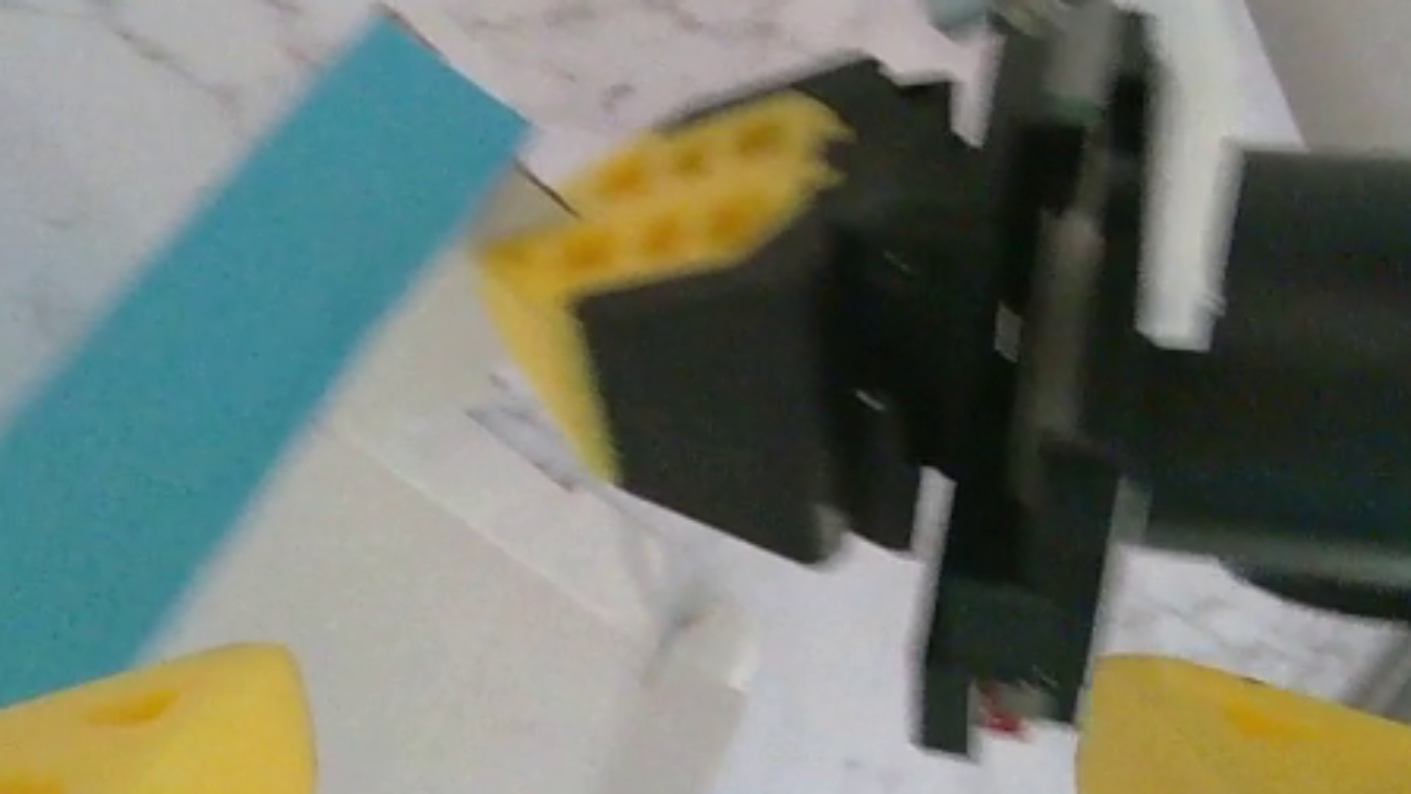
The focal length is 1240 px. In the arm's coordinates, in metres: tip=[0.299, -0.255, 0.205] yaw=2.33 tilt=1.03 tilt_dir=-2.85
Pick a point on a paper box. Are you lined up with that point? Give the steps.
Paper box: at (121, 433)
Spot straight below the gripper: (113, 750)
Error right in the picture ≈ -0.034 m
Error up in the picture ≈ 0.030 m
Picture right, in the arm's axes = (cos(yaw), sin(yaw)) = (cos(2.33), sin(2.33)) = (-0.688, 0.725)
Picture up, in the arm's axes = (-sin(yaw), cos(yaw)) = (-0.725, -0.688)
Move = error right × picture right + error up × picture up = -0.034 × (-0.688, 0.725) + 0.030 × (-0.725, -0.688) = (0.002, -0.045) m
Goal = tip + move = (0.299, -0.255) + (0.002, -0.045) = (0.301, -0.300) m
Distance to move = √(0.002² + (-0.045)²) = 0.045 m
Lined up (within 0.02 m)? 0.045 ≥ 0.02, so no
